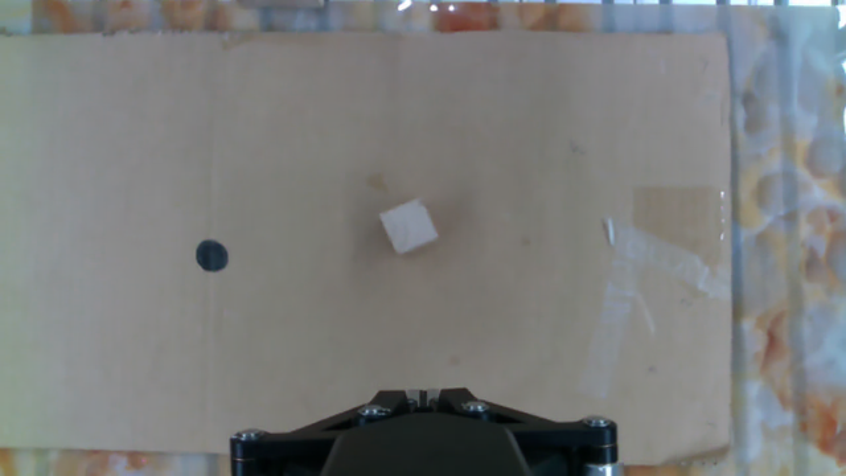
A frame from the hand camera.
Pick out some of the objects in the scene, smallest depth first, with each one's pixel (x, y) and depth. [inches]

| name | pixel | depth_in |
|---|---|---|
| white cube | [409, 226] | 14.9 |
| black round disc | [210, 254] | 16.2 |

